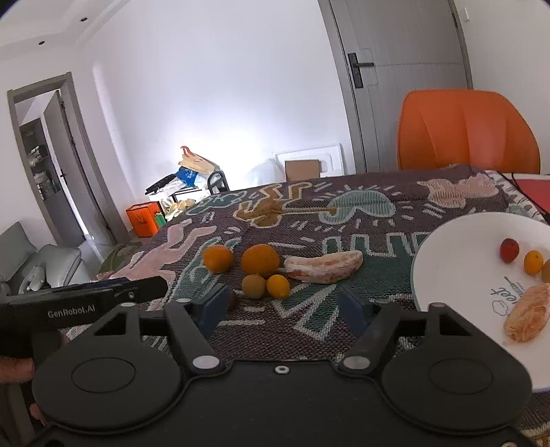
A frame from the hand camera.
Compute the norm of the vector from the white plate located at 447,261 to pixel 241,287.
approximately 21 centimeters

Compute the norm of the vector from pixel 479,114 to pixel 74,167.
approximately 328 centimeters

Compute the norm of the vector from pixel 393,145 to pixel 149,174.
approximately 212 centimeters

